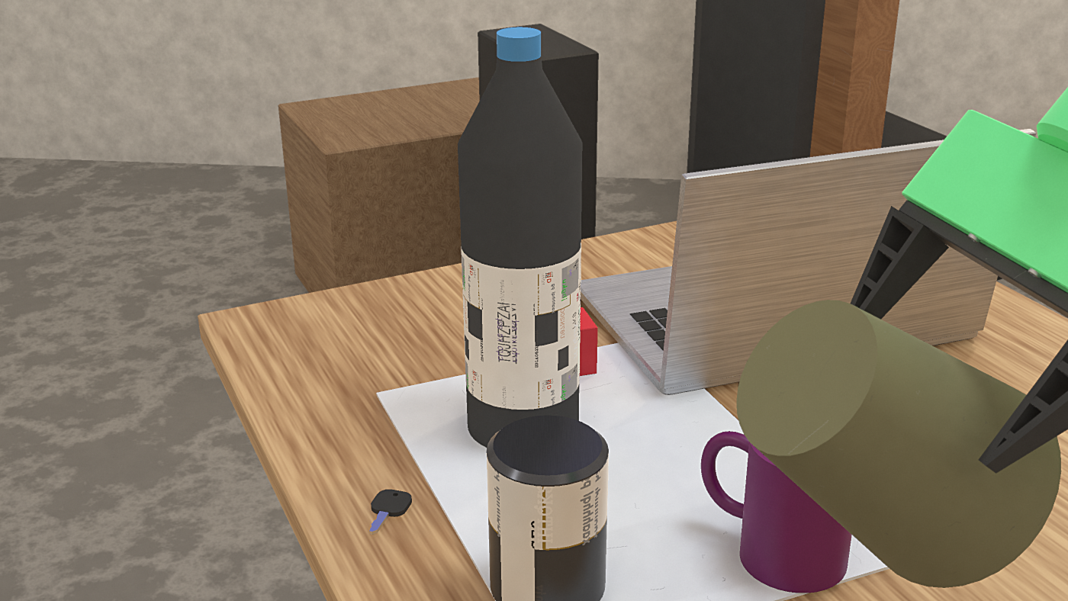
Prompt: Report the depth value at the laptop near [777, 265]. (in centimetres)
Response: Looks like 96.0 centimetres.

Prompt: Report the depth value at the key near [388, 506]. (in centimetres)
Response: Looks like 86.0 centimetres.

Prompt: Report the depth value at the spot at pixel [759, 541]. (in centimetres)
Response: Looks like 77.6 centimetres.

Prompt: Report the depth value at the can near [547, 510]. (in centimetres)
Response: Looks like 71.0 centimetres.

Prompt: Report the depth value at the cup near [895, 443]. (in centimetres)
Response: Looks like 42.2 centimetres.

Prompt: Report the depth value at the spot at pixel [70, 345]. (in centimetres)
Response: Looks like 295.4 centimetres.

